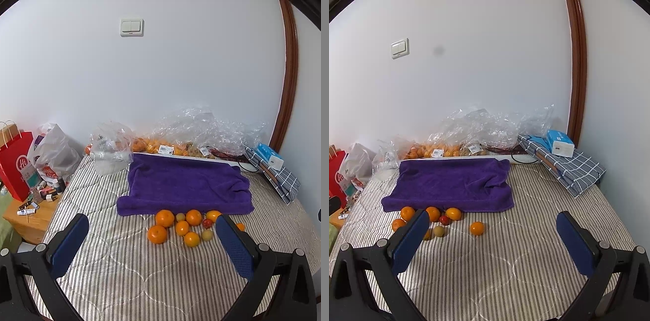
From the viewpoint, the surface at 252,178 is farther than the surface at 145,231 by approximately nine inches.
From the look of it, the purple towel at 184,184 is eighteen inches from the camera.
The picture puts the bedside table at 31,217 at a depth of seventeen inches.
